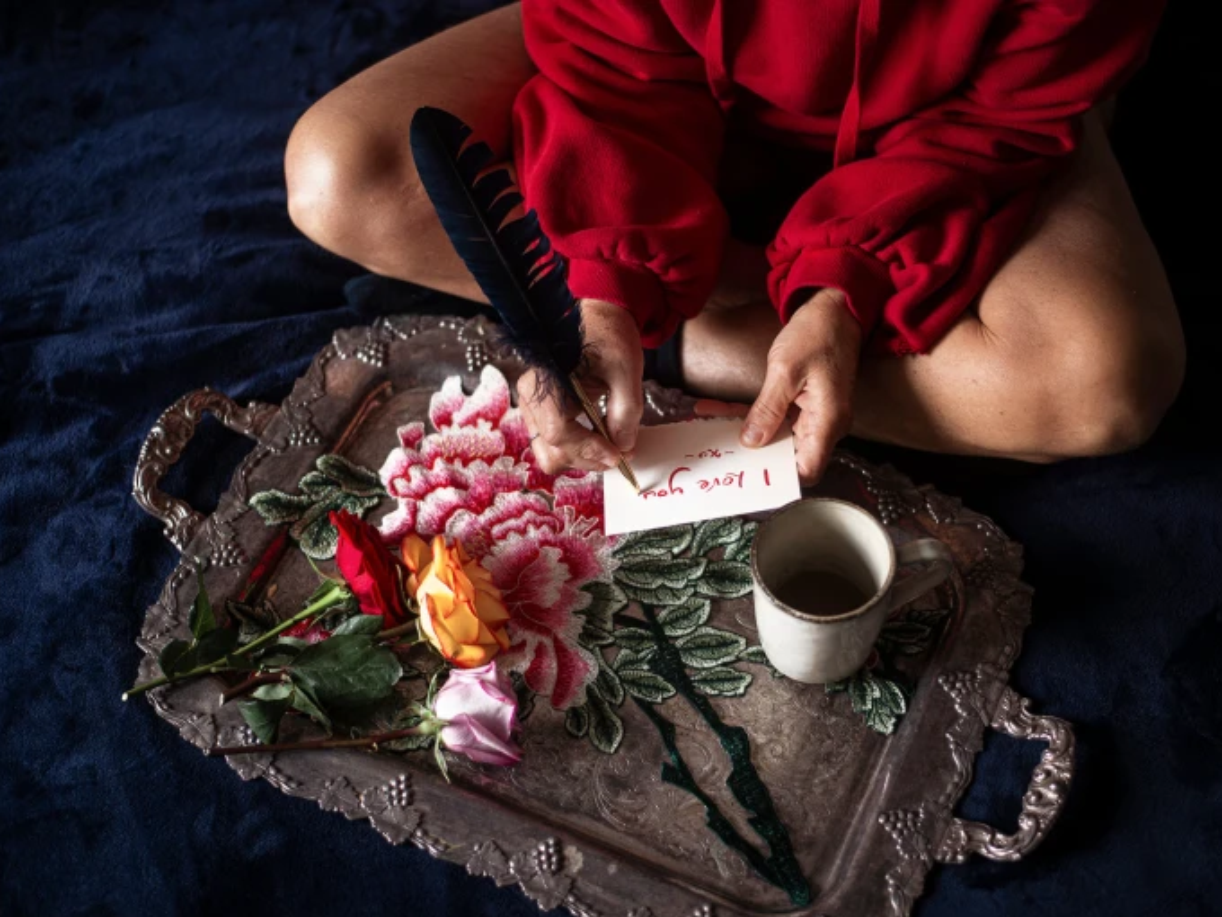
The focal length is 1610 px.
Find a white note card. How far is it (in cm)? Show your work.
Location: (698, 477)
Edges: (604, 493), (793, 461)
Apparent span = √((793 - 604)² + (493 - 461)²) = 192 px
Actual span ≈ 11.5 cm
Depth = focal length · actual span / apparent span = 1610 · 11.5 / 192 = 96.4 cm
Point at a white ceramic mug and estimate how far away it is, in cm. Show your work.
Location: (845, 560)
Edges: (764, 648), (886, 533)
Apparent span = √((886 - 764)² + (648 - 533)²) = 168 px
Actual span ≈ 9.5 cm
Depth = focal length · actual span / apparent span = 1610 · 9.5 / 168 = 91.0 cm
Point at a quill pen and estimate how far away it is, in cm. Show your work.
Location: (505, 256)
Edges: (423, 108), (635, 489)
Apparent span = √((635 - 423)² + (489 - 108)²) = 436 px
Actual span ≈ 24.4 cm
Depth = focal length · actual span / apparent span = 1610 · 24.4 / 436 = 90.1 cm
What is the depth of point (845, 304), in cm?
100.3
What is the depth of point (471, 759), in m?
0.957
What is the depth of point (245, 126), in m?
1.411
